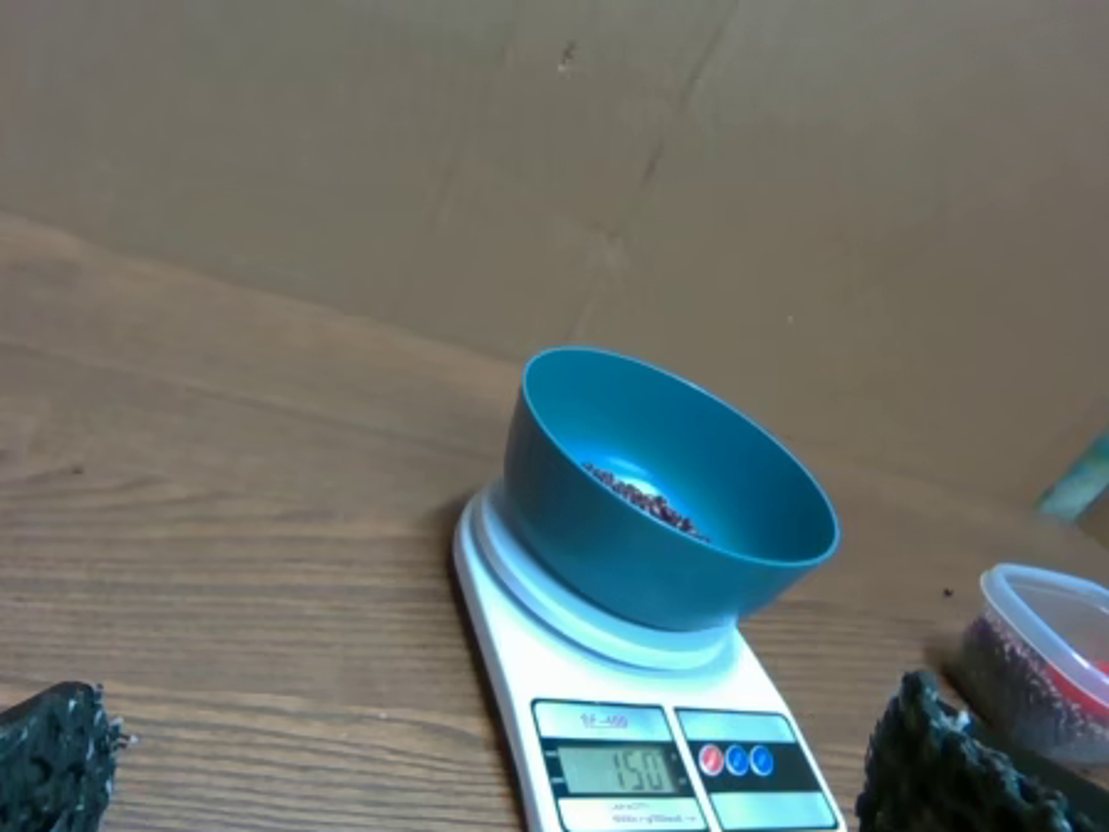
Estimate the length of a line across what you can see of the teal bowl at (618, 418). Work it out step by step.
Physical size ≈ 13.7 cm
Opposite edges: (514, 415), (791, 582)
Apparent size = sqrt((791 - 514)^2 + (582 - 415)^2) = 323 px
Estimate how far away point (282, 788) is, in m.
0.269
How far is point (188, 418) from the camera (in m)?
0.417
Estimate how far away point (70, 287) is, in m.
0.476
